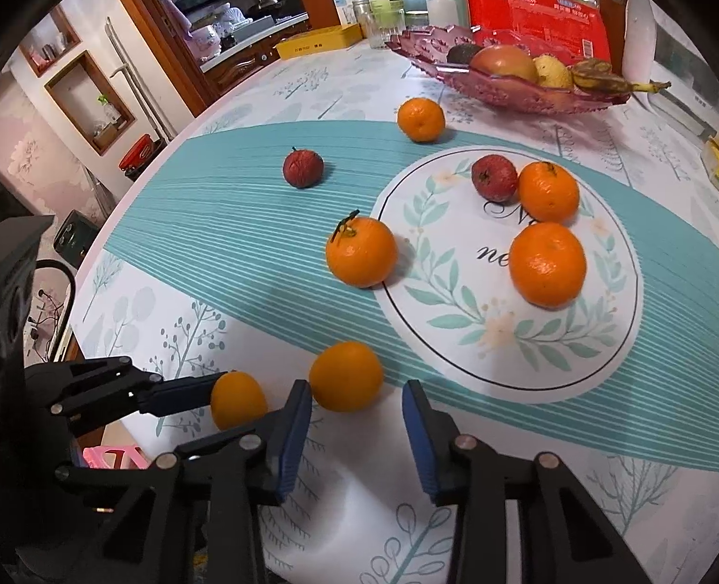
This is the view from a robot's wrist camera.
How far is the point seen at x=345, y=222 located from the small red fruit seen at x=494, y=177? (Unit: cm) Tell me briefly. 10.2 cm
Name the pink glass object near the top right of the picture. A fruit bowl
camera-to-point seen at x=345, y=222 minus camera-to-pixel x=473, y=405? (Unit: cm) Answer in a sentence. The point seen at x=345, y=222 is 2.2 cm farther back.
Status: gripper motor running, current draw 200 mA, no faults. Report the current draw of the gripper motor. 200 mA
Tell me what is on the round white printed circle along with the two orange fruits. A small, bumpy red fruit
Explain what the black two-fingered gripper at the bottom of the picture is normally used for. It is used for grasping and moving objects.
Give me the range from the camera to the small red fruit seen at x=494, y=177. (Unit: cm) Tell me briefly. Approximately 16.0 cm.
